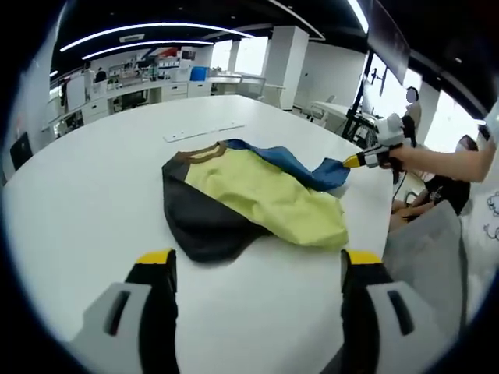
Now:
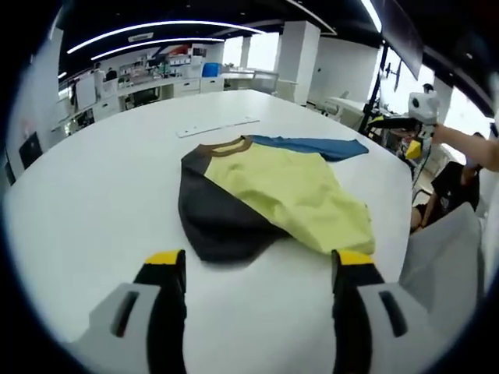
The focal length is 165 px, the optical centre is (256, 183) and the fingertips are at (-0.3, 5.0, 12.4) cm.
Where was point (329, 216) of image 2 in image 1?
[303, 212]
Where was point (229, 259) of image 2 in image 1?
[215, 257]
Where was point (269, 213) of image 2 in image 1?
[248, 212]
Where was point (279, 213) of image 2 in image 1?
[257, 212]
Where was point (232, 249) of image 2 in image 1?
[217, 248]
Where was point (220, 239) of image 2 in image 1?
[205, 239]
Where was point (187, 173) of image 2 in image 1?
[168, 180]
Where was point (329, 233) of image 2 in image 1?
[305, 227]
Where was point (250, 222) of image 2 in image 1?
[232, 222]
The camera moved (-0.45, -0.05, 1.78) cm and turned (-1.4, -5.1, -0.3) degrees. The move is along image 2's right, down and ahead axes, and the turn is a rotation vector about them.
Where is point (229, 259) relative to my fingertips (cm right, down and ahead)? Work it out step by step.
In image 1: (215, 257)
Lens distortion: small
Without the rotation = (215, 257) rotated by (1.4, 5.1, 0.3) degrees = (230, 251)
Shift in y = 251 - 259 = -8 px, too small to triangulate
Depth: about 17.8 cm
Right of the camera: about -3.2 cm
Down from the camera: about 8.9 cm
Offset = (right, down, depth) - fingertips = (-3.2, 8.9, 17.8) - (-0.3, 5.0, 12.4) = (-2.9, 3.9, 5.4) cm
Between the fingers? no
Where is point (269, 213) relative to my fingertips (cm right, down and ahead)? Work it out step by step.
In image 1: (248, 212)
Lens distortion: small
Without the rotation = (248, 212) rotated by (1.4, 5.1, 0.3) degrees = (263, 208)
Shift in x = 263 - 269 = -6 px, too small to triangulate
Depth: about 21.9 cm
Right of the camera = (x - centre x) * depth / focal length = (269 - 256) * 21.9 / 165 = 1.7 cm
Down from the camera = (y - centre y) * depth / focal length = (213 - 183) * 21.9 / 165 = 4.0 cm
Offset = (right, down, depth) - fingertips = (1.7, 4.0, 21.9) - (-0.3, 5.0, 12.4) = (2.0, -1.0, 9.5) cm
Between the fingers? no
